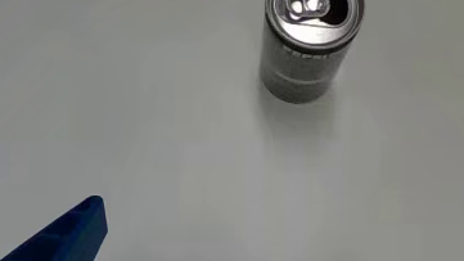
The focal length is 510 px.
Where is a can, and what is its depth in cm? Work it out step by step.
Position in the image: (310, 35)
Endpoints: (264, 28), (354, 36)
Apparent size = √((354 − 264)² + (36 − 28)²) = 90 px
True size ≈ 4.7 cm
Distance = focal length × true size / apparent size = 510 × 4.7 / 90 = 26.6 cm
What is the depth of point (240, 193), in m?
0.314
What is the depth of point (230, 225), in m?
0.307
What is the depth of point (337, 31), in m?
0.258
